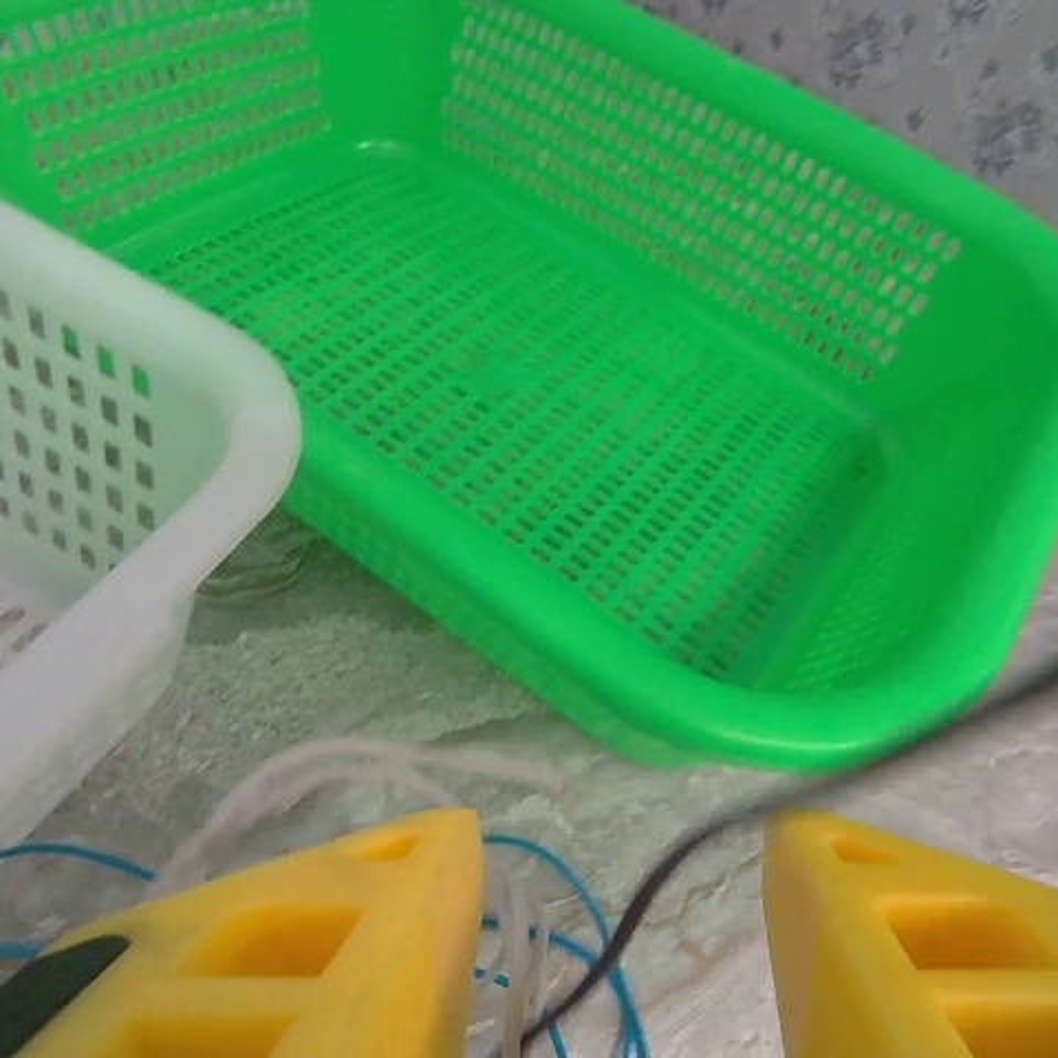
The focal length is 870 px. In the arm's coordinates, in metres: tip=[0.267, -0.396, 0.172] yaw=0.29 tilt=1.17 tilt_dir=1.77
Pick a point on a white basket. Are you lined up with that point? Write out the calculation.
White basket: pixel (98, 435)
Where the gripper would land if lowered vertically: below the image
Error right in the image ≈ -0.117 m
Error up in the image ≈ 0.122 m
Image right, in the arm's axes = (cos(yaw), sin(yaw)) = (cos(0.29), sin(0.29)) = (0.958, 0.286)
Image up, in the arm's axes = (-sin(yaw), cos(yaw)) = (-0.286, 0.958)
Move = error right × image right + error up × image up = -0.117 × (0.958, 0.286) + 0.122 × (-0.286, 0.958) = (-0.147, 0.083) m
Target = tip + move = (0.267, -0.396) + (-0.147, 0.083) = (0.120, -0.313) m
Length of the move = √((-0.147)² + 0.083²) = 0.169 m
Lined up (within 0.02 m)? 0.169 ≥ 0.02, so no
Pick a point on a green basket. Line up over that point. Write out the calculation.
Green basket: pixel (710, 402)
Where the gripper would land if lowered vertically: below the image
Error right in the image ≈ 0.067 m
Error up in the image ≈ 0.241 m
Image right, in the arm's axes = (cos(yaw), sin(yaw)) = (cos(0.29), sin(0.29)) = (0.958, 0.286)
Image up, in the arm's axes = (-sin(yaw), cos(yaw)) = (-0.286, 0.958)
Move = error right × image right + error up × image up = 0.067 × (0.958, 0.286) + 0.241 × (-0.286, 0.958) = (-0.005, 0.250) m
Target = tip + move = (0.267, -0.396) + (-0.005, 0.250) = (0.262, -0.146) m
Length of the move = √((-0.005)² + 0.250²) = 0.250 m
Lined up to begin with (within 0.02 m)? 0.250 ≥ 0.02, so no
